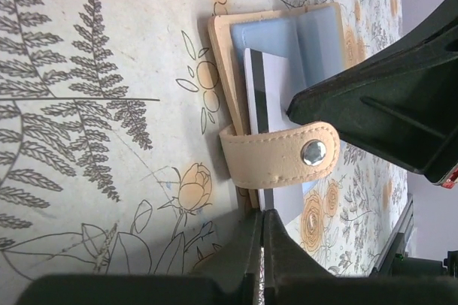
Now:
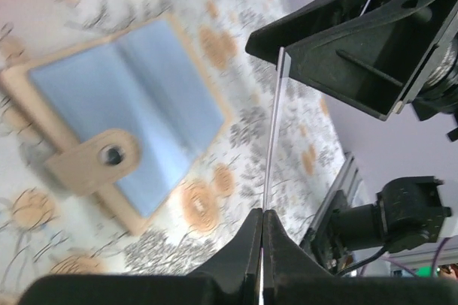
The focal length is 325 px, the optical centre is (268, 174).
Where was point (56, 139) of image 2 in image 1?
[233, 111]
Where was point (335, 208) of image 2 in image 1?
[397, 252]
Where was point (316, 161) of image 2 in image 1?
[391, 197]
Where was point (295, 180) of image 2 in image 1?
[375, 213]
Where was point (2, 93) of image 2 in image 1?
[202, 42]
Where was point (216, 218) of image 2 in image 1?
[319, 238]
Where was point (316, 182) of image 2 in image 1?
[387, 219]
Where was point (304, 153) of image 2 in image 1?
[385, 186]
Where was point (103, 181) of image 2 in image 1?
[286, 181]
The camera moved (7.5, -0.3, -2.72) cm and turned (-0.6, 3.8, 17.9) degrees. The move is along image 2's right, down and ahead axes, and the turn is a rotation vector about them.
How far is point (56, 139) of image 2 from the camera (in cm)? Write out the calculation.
Same point in image 1: (233, 111)
Lens distortion: small
Corrected for the turn = (233, 111) rotated by (0.6, -3.8, -17.9) degrees = (193, 124)
Parallax in x = 193 - 56 = 137 px
Pixels from centre = 193 - 268 = -75 px
Depth = (focal length * move right - pixels from centre * move ahead) / parallax = (325 * 7.5 - (-75) * (-2.72)) / 137 = (2437.5 - 204) / 137 = 2233.5 / 137 = 16.3 cm
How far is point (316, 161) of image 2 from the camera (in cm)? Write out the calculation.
Same point in image 1: (391, 197)
Lens distortion: small
Corrected for the turn = (391, 197) rotated by (0.6, -3.8, -17.9) degrees = (368, 158)
Parallax in x = 368 - 316 = 52 px
Pixels from centre = 368 - 268 = 100 px
Depth = (focal length * move right - pixels from centre * move ahead) / parallax = (325 * 7.5 - 100 * (-2.72)) / 52 = (2437.5 - (-272)) / 52 = 2709.5 / 52 = 52.1 cm
